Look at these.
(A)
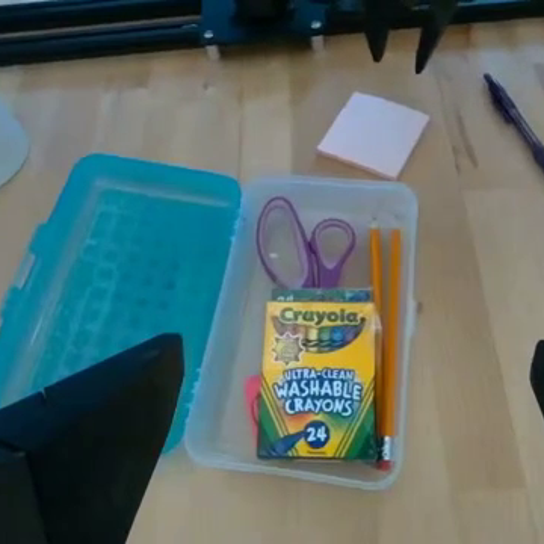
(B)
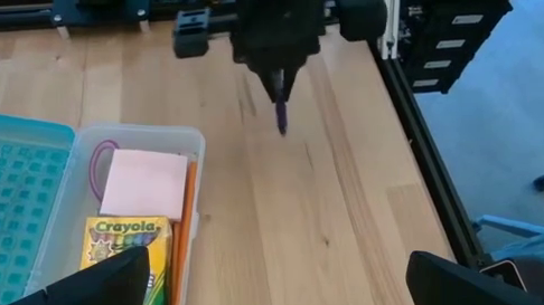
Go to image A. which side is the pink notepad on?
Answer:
right
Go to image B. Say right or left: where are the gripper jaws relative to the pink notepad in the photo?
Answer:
right
